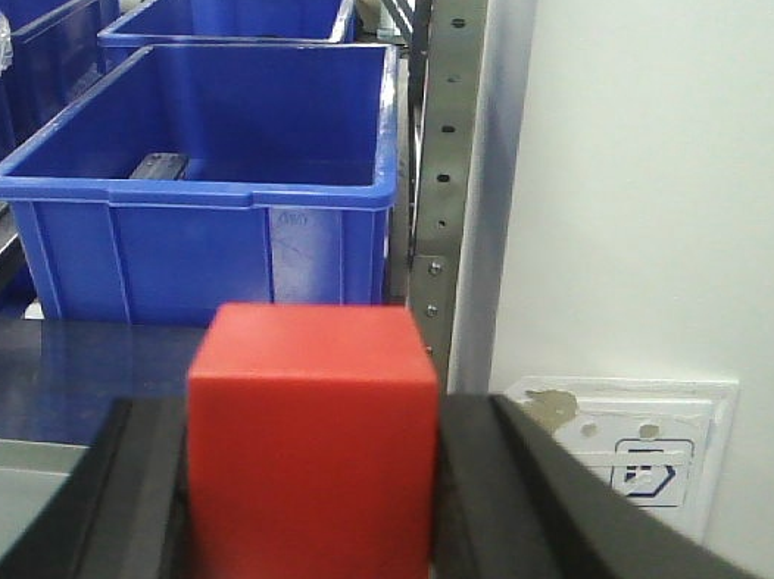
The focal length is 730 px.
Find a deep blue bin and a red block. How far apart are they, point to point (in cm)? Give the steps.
Deep blue bin: at (202, 9), depth ~ 140.8 cm
Red block: at (314, 397), depth ~ 8.9 cm
Difference across the image ~ 52.4 cm
Depth difference = 140.8 - 8.9 = 131.9 cm
Distance = sqrt(difference across the image**2 + depth difference**2) = sqrt(52.4**2 + 131.9**2) = 141.9 cm
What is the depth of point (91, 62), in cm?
131.6
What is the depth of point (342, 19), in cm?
109.5
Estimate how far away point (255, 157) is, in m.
1.041
